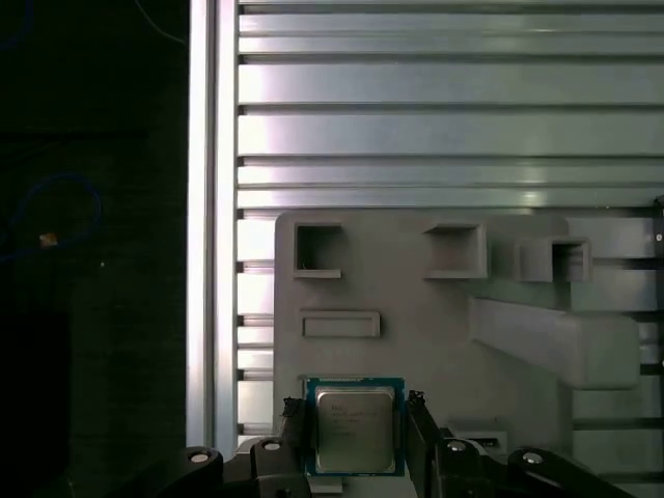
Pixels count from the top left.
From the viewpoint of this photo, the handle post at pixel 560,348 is 16.9 centimeters away.
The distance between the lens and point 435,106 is 31.3 centimeters.
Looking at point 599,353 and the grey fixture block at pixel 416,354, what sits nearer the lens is point 599,353.
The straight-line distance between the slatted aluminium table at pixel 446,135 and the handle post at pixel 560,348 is 19.3 centimeters.
